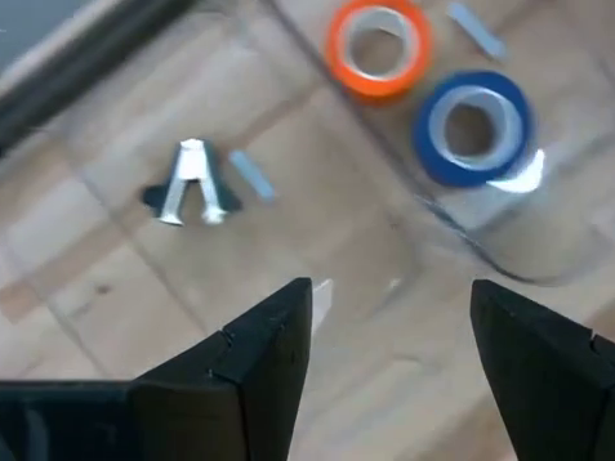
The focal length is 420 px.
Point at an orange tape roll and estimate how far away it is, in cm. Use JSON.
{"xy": [361, 18], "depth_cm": 24.3}
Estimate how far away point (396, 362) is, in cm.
27.5
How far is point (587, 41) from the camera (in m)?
0.268
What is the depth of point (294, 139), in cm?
27.4
